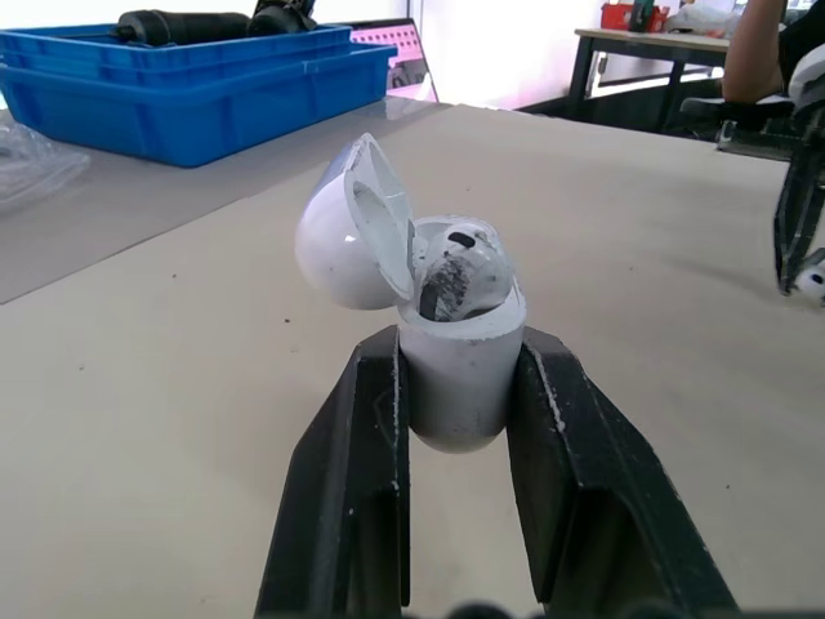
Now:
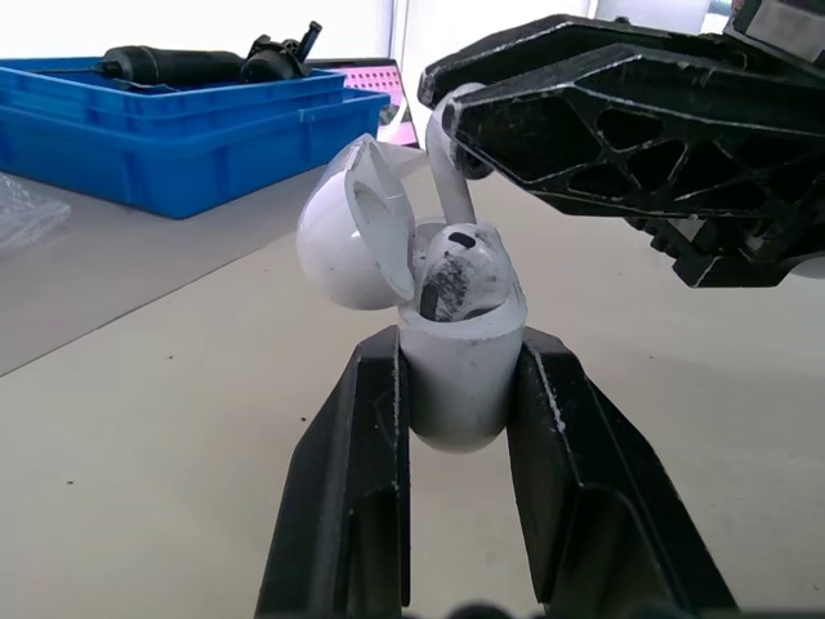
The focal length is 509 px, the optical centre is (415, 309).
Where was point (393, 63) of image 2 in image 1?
[411, 22]
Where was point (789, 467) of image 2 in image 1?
[752, 358]
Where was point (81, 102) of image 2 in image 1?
[94, 61]
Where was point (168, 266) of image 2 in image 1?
[177, 206]
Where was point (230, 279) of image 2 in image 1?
[232, 215]
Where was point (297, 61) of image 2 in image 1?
[301, 15]
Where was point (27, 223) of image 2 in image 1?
[51, 172]
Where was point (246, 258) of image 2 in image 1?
[250, 198]
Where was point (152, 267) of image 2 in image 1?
[163, 207]
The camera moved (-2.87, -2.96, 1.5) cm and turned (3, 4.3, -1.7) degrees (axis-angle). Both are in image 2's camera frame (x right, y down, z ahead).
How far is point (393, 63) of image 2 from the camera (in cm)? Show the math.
In image 1: (411, 22)
Lens distortion: small
Corrected for the turn = (411, 22) rotated by (-3, -4.3, 1.7) degrees = (381, 55)
Disparity in x = 381 - 393 = -12 px
Pixels from centre = 381 - 415 = -34 px
Depth = (focal length * move right - pixels from centre * move ahead) / disparity = (509 * (-2.87) - (-34) * 1.5) / (-12) = (-1460.83 - (-51)) / (-12) = -1409.83 / (-12) = 117.5 cm
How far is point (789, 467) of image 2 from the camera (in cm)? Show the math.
In image 1: (752, 358)
Lens distortion: small
Corrected for the turn = (752, 358) rotated by (-3, -4.3, 1.7) degrees = (700, 391)
Disparity in x = 700 - 789 = -89 px
Pixels from centre = 700 - 415 = 285 px
Depth = (focal length * move right - pixels from centre * move ahead) / disparity = (509 * (-2.87) - 285 * 1.5) / (-89) = (-1460.83 - 427.5) / (-89) = -1888.33 / (-89) = 21.2 cm
